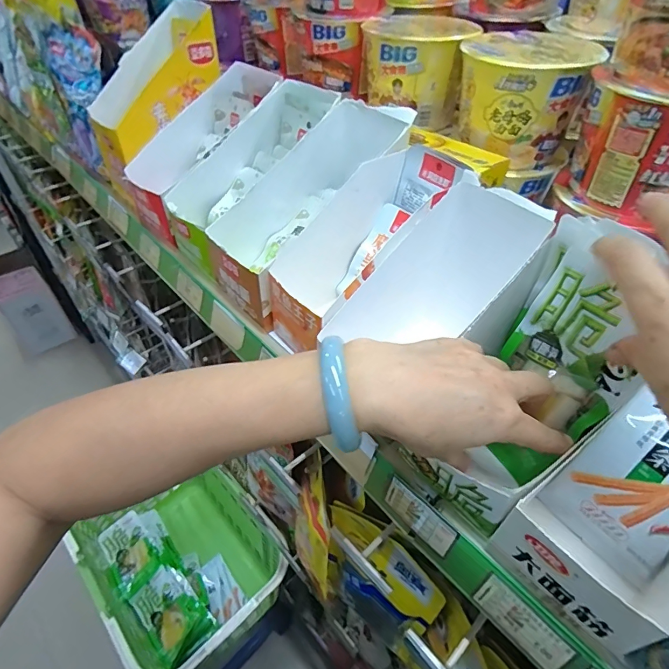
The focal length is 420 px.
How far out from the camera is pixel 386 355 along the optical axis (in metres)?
0.236

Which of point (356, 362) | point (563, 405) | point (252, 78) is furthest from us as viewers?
point (252, 78)

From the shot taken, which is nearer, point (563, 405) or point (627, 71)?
point (563, 405)

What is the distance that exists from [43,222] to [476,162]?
159.9cm

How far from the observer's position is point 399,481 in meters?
0.320

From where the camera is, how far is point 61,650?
68.6 centimetres

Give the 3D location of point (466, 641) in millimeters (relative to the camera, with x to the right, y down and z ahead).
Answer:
(106, 246, 337)

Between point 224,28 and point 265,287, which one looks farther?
point 224,28

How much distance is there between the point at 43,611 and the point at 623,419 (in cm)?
86.7

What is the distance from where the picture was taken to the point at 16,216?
155.7 cm

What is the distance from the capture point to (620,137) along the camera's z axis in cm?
37.5

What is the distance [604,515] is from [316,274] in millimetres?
312

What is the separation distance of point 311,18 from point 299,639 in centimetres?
149.0

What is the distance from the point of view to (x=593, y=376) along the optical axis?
28.3cm

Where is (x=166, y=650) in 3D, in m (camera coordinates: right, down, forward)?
(-0.304, 0.574, 0.760)

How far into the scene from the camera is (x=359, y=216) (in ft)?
1.403

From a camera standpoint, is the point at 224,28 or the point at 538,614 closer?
the point at 538,614

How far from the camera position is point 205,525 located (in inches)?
40.59

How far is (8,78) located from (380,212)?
35.95 inches

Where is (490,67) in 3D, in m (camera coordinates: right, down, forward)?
(0.158, -0.271, 0.425)

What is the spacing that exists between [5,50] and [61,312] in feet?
4.864

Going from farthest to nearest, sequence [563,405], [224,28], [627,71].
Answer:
[224,28], [627,71], [563,405]

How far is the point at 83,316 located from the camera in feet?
5.906
